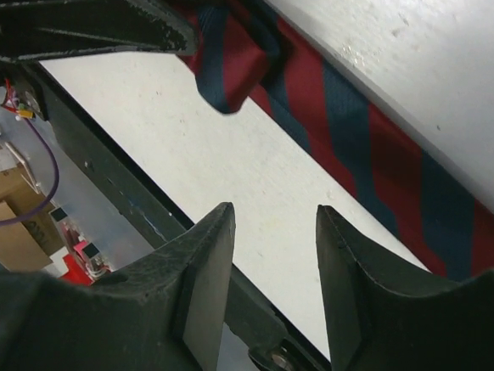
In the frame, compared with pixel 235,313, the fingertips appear higher.
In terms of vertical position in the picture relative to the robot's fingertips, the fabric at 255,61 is further up.
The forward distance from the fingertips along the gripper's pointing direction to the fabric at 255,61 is 0.049 metres.
